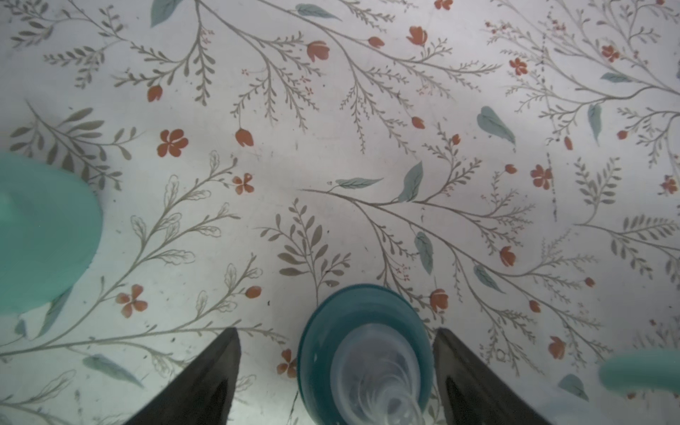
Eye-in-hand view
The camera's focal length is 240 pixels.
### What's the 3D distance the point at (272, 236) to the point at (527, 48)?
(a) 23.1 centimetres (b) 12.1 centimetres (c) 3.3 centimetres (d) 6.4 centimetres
a

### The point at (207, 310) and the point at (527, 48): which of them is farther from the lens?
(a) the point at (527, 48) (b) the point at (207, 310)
a

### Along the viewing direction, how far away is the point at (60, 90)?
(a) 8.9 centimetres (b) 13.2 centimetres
b

